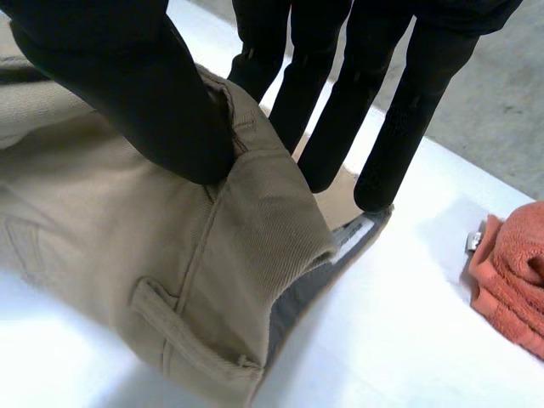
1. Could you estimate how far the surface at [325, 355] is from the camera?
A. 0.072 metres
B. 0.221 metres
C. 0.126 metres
B.
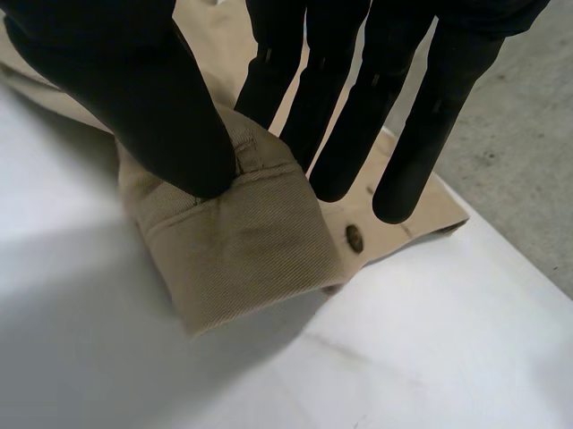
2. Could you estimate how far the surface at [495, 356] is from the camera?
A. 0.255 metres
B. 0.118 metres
A.
